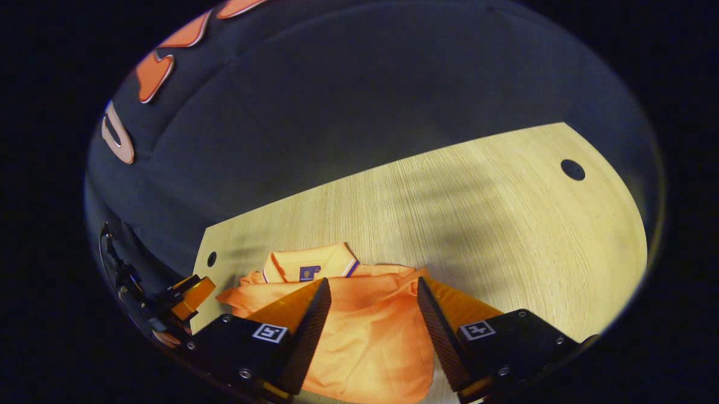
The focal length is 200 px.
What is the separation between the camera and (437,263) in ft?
0.69

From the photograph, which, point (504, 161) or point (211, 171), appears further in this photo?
point (211, 171)

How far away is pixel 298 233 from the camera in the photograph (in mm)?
329

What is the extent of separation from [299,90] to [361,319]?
0.32 meters

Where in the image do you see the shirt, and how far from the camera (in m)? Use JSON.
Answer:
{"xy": [368, 336], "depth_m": 0.181}

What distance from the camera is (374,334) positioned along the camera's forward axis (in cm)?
18.1

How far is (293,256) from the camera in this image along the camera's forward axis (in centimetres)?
29.5

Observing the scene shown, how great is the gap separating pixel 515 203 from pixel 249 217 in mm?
524

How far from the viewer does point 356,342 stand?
17.8 cm

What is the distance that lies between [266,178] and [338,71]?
25.2cm

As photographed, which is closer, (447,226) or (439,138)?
(447,226)

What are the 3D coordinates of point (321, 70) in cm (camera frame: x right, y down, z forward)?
(-4.5, -16.9, 17.3)

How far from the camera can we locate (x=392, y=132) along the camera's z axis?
0.906 feet

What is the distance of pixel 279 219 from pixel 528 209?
42.5cm

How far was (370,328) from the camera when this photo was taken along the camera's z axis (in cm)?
18.7

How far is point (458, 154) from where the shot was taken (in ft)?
0.97

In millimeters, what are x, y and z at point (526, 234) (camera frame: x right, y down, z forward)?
(204, 46, 175)

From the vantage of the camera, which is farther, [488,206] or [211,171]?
[211,171]
